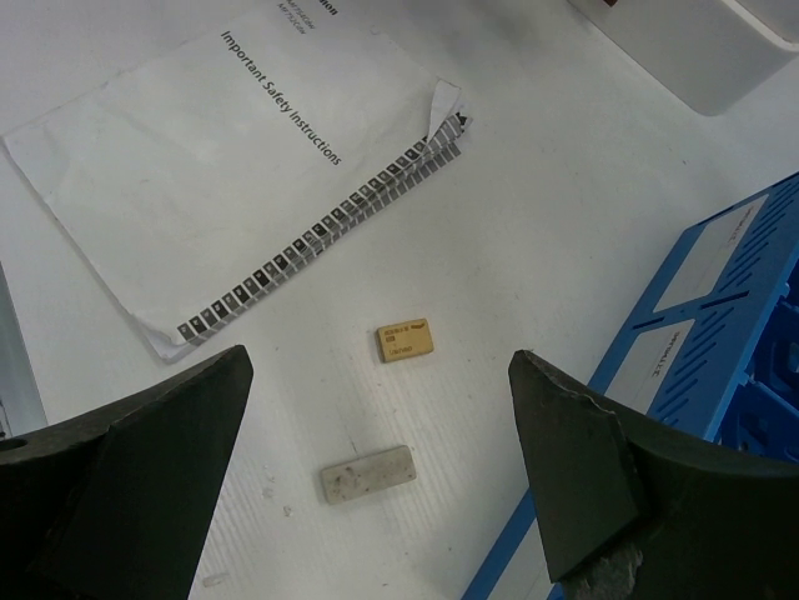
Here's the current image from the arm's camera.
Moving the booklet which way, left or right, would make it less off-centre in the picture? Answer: Right.
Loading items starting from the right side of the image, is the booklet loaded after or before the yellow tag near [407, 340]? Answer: After.
